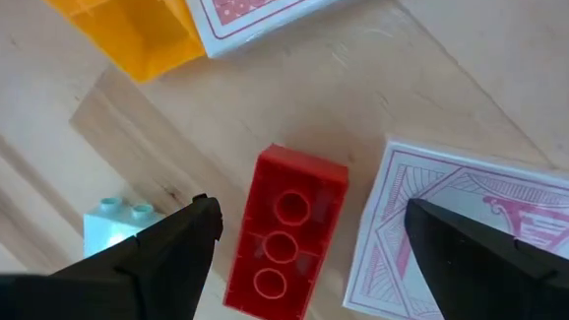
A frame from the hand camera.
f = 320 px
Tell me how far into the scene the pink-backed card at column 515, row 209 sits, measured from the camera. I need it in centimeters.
Roughly 11.4 cm
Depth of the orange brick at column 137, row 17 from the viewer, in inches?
Roughly 4.6 in
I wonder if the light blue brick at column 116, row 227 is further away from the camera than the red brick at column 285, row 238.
Yes
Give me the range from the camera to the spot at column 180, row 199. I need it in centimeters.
Roughly 14.1 cm
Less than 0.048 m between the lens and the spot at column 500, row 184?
No
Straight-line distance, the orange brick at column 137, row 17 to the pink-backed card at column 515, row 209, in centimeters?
Roughly 15.4 cm
